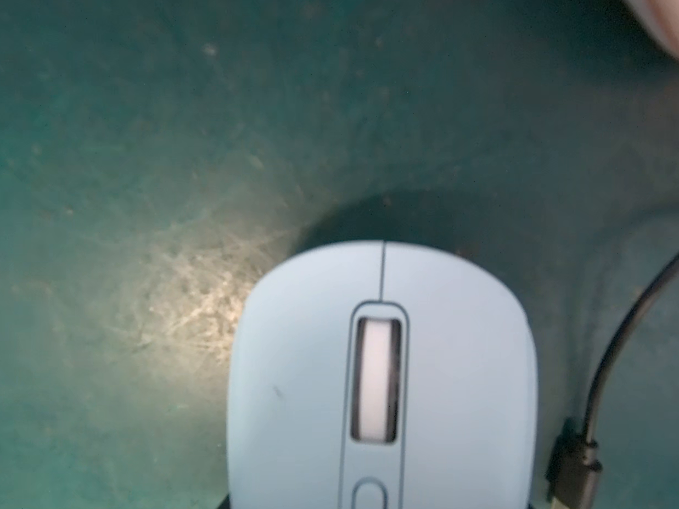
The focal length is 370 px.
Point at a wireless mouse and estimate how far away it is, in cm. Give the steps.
Location: (380, 408)
Edge pixels: (228, 440), (534, 440)
Size in pixels = 534 - 228 = 306 px
Physical size ≈ 5.8 cm
Depth = focal length * physical size / size in pixels = 370 * 5.8 / 306 = 7.0 cm
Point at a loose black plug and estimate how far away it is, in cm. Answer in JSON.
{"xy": [573, 476], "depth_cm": 10.4}
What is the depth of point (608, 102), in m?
0.076
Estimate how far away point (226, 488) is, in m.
0.111
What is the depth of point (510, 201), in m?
0.083
